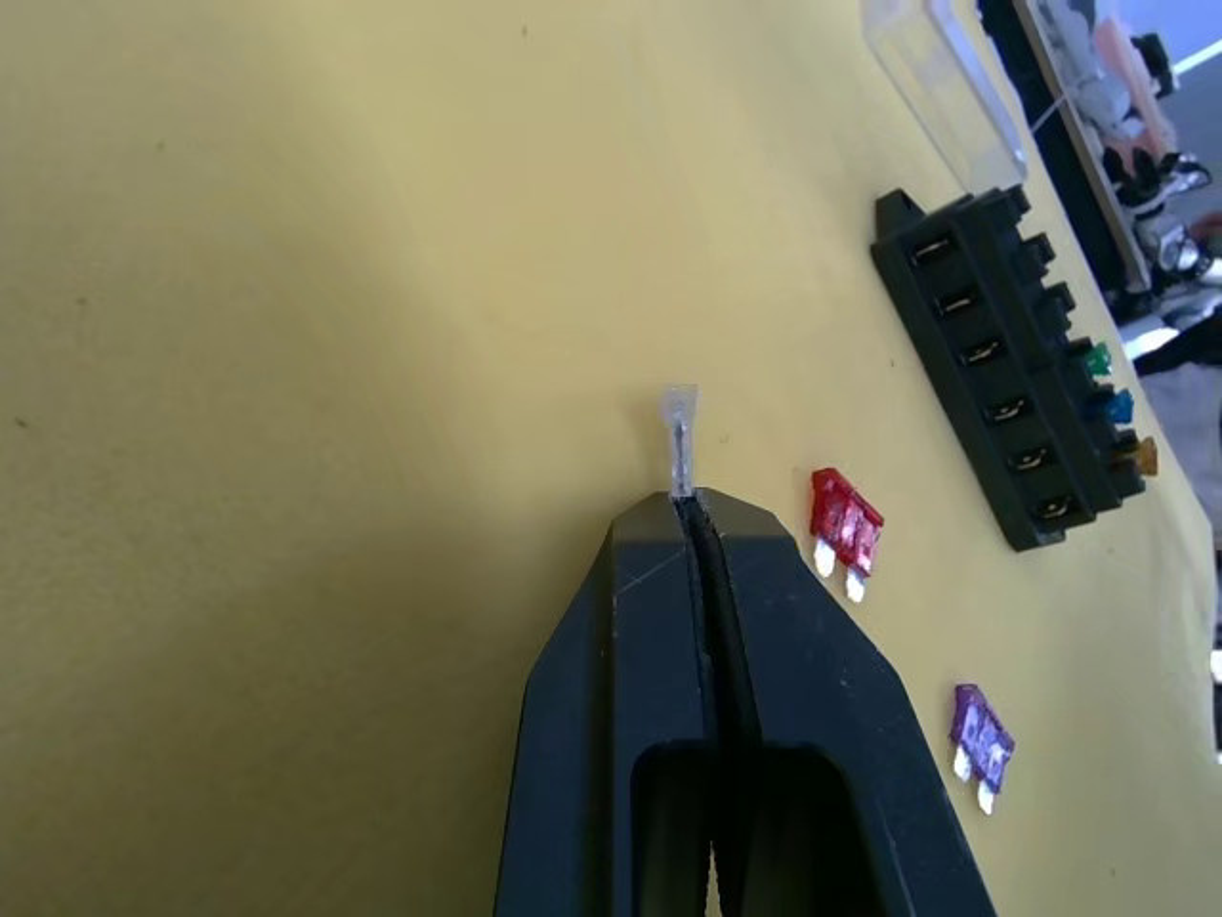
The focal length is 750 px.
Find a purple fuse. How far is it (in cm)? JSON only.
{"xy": [982, 740], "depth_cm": 15.4}
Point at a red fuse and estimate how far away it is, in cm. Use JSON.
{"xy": [846, 524], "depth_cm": 13.9}
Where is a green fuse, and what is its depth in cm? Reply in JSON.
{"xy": [1093, 362], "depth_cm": 20.8}
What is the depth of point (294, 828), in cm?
6.6
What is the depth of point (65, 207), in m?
0.07
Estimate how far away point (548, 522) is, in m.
0.09
